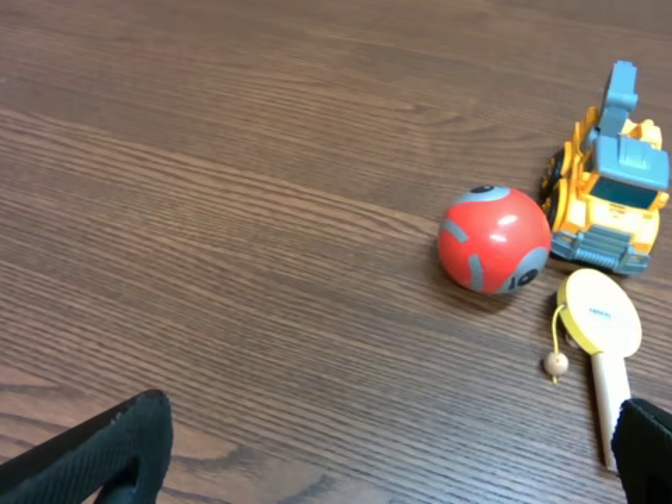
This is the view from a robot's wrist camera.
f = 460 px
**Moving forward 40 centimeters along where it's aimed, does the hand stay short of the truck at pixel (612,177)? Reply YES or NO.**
NO.

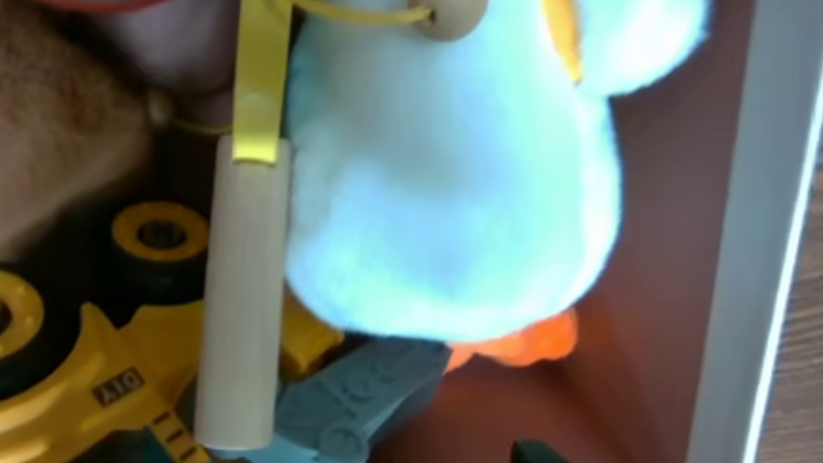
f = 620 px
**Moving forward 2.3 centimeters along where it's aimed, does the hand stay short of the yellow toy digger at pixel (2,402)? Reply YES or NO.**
NO.

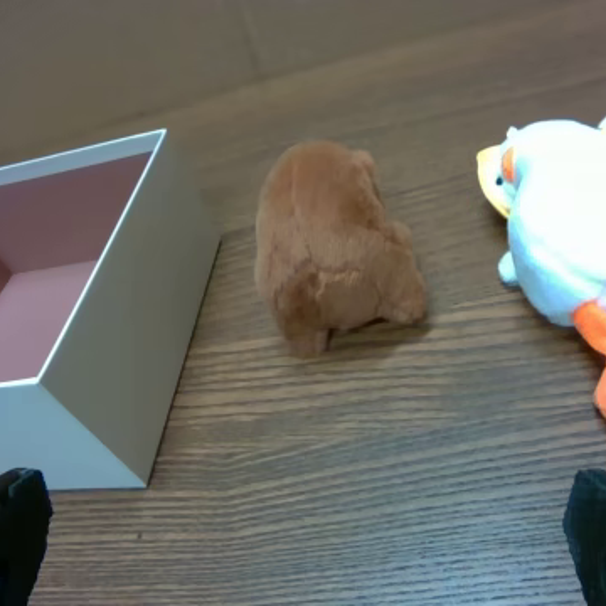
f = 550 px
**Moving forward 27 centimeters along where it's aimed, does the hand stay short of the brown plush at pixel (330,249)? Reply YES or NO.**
NO.

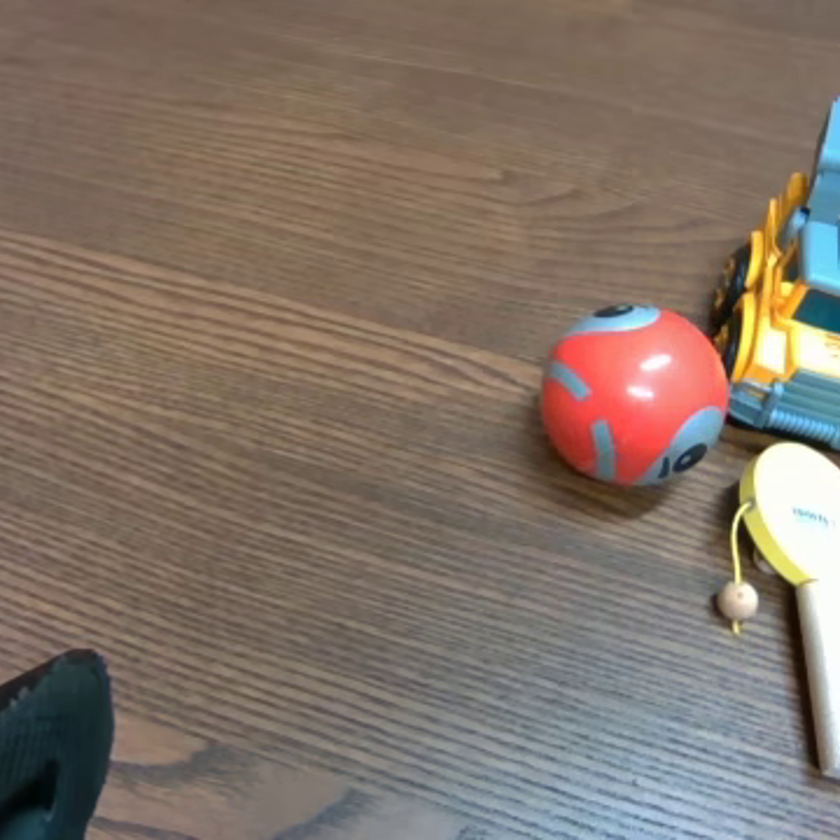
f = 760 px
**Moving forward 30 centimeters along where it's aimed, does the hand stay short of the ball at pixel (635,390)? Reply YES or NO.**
NO.

